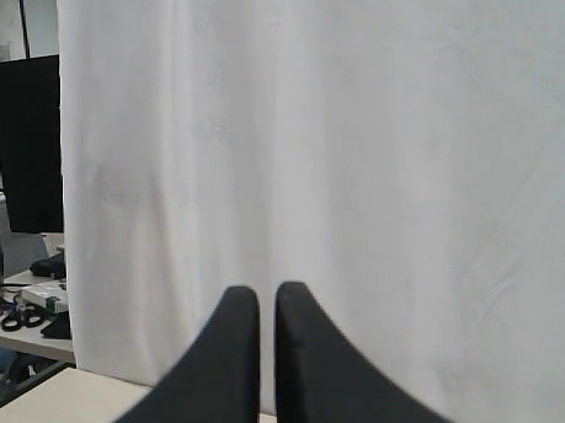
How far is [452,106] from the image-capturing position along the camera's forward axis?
69.2 centimetres

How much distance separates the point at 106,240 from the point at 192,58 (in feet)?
1.054

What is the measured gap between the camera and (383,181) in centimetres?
74.3

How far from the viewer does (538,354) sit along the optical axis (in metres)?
0.713

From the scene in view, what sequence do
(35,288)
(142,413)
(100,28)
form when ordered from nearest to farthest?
(142,413), (100,28), (35,288)

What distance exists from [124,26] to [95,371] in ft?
1.860

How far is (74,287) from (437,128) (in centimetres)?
63.7

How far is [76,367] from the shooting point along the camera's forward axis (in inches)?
40.71

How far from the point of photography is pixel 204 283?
893 mm

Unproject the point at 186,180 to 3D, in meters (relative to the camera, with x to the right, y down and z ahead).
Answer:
(-0.138, -0.045, 0.861)

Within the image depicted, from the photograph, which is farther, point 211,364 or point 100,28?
point 100,28

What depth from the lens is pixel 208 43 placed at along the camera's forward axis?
0.803 meters

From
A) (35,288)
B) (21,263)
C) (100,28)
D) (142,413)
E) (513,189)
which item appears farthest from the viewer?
(21,263)

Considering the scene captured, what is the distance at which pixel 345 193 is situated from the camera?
767 millimetres

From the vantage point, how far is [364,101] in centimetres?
73.1

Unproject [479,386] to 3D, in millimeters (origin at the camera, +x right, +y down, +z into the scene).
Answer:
(231, 207, 750)

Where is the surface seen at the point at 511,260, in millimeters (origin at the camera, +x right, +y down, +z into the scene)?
(254, 54, 703)

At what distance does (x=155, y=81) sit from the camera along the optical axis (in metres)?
0.822

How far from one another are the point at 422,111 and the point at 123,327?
1.875 feet

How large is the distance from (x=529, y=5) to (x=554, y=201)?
20.6 cm

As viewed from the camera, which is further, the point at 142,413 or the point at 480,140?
the point at 480,140

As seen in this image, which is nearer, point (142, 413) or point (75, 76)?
point (142, 413)

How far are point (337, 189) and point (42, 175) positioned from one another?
0.766 meters
